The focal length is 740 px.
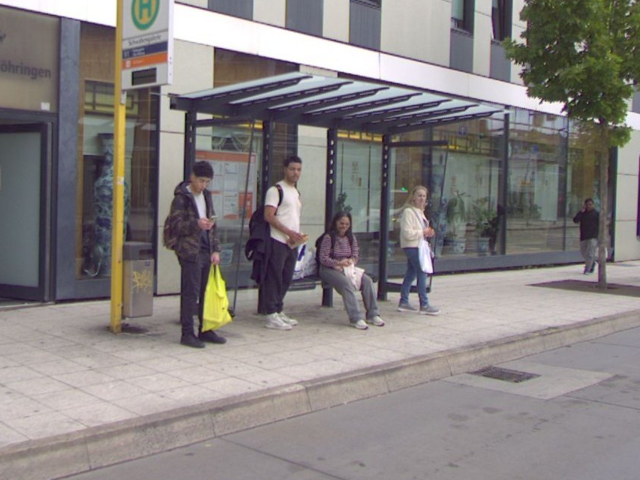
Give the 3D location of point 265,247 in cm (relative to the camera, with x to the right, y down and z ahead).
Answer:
(-58, 7, 785)

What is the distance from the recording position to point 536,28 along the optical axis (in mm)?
13919

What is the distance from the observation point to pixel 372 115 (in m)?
9.28

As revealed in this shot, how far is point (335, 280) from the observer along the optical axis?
28.6 feet

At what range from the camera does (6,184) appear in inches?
339

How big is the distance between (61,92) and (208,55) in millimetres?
2449

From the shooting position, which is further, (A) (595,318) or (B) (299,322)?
(A) (595,318)

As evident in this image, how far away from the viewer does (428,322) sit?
8.86 m

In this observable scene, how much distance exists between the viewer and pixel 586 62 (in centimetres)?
1301

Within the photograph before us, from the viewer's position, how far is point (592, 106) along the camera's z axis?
13.9m

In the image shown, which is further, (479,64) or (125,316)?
(479,64)

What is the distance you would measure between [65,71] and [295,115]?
2812 mm

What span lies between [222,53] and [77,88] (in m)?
2.76

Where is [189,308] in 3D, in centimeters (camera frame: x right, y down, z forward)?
(-121, 62, 681)

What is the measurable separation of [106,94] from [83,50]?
2.25 feet

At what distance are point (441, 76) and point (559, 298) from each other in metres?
5.01

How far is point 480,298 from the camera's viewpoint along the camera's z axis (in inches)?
443

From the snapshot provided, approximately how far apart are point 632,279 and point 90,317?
1128 centimetres

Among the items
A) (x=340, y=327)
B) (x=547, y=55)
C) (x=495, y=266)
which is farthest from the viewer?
(x=495, y=266)

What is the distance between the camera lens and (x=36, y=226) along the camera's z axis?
8.53m

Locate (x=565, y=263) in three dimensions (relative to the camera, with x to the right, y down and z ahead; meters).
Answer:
(5.69, 0.52, 19.10)

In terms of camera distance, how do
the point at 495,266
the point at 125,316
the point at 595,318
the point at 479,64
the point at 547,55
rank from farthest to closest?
the point at 495,266 > the point at 479,64 > the point at 547,55 > the point at 595,318 > the point at 125,316
